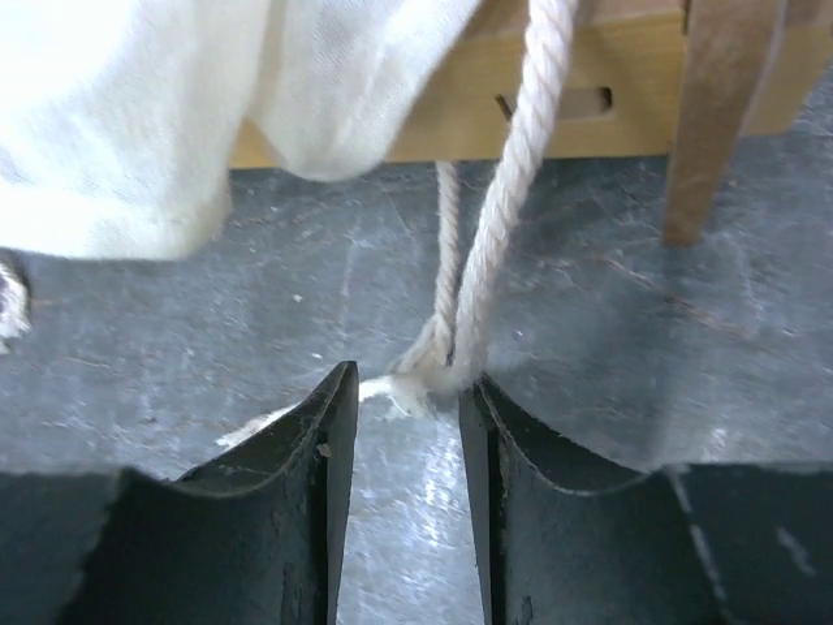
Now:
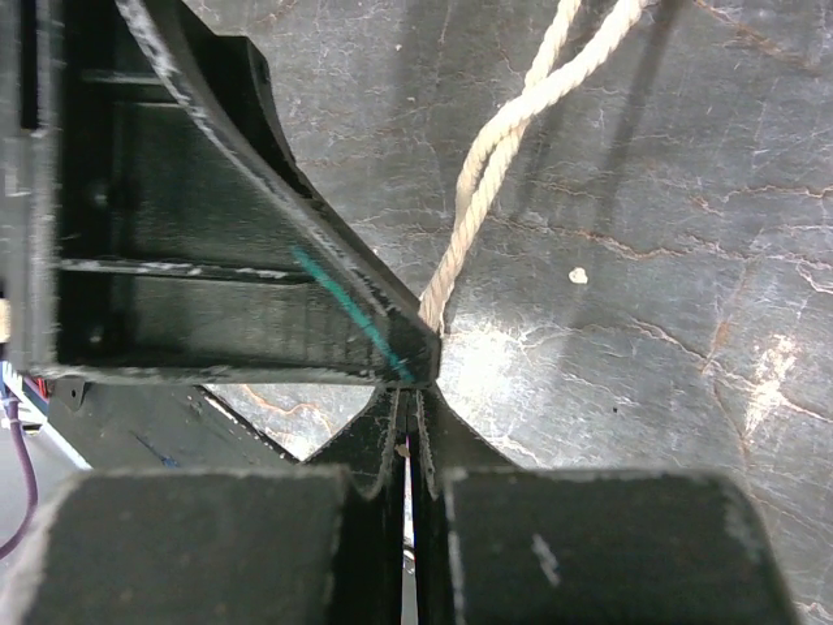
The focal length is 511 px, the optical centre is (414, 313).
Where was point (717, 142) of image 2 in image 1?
[670, 419]
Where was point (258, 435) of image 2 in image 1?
out of view
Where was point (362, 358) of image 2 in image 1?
moved
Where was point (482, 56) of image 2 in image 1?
[391, 312]
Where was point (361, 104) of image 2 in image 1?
[261, 359]
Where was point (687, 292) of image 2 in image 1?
hidden
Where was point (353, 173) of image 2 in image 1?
hidden
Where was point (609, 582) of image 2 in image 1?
on the gripper
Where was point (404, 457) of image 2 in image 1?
on the gripper
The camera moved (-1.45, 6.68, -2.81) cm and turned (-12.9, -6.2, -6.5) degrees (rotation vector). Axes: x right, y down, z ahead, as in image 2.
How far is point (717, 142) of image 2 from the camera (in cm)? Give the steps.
Same point in image 1: (670, 419)
Lens distortion: small
With the camera's turn undone = (670, 419) rotated by (12.9, 6.2, 6.5) degrees = (727, 338)
Parallax in y = 338 − 142 = 196 px
Pixels from centre = 338 − 313 = 25 px
Depth = (focal length × move down − pixels from centre × move ahead) / parallax = (511 × 6.68 − 25 × (-2.81)) / 196 = (3413.48 − (-70.25)) / 196 = 3483.73 / 196 = 17.8 cm
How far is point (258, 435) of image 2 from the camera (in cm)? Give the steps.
Same point in image 1: out of view, so can't triangulate
Estimated depth ≈ 29.8 cm
